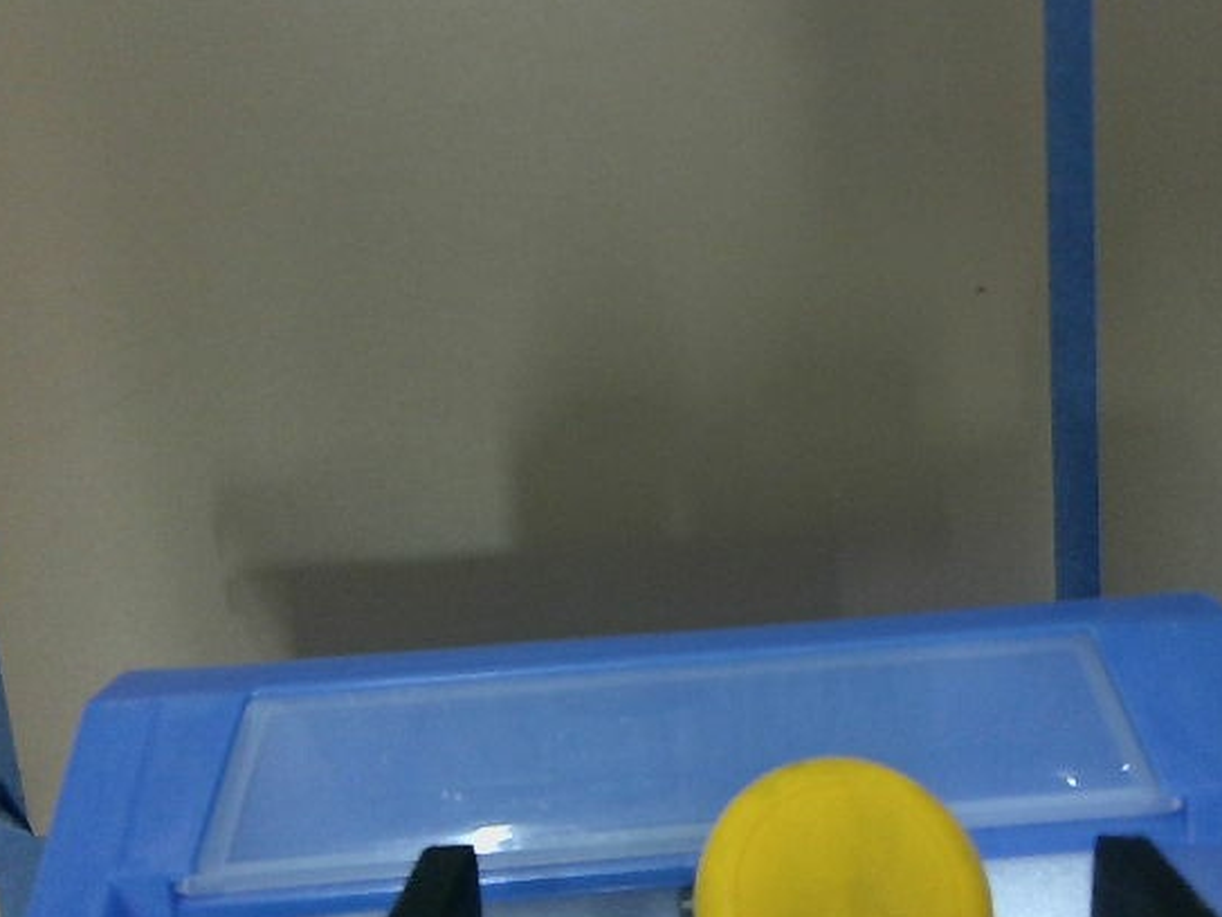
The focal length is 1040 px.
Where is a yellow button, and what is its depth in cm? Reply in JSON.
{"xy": [843, 897], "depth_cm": 13.2}
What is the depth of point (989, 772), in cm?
16.7
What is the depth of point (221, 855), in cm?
16.2
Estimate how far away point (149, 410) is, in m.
0.217
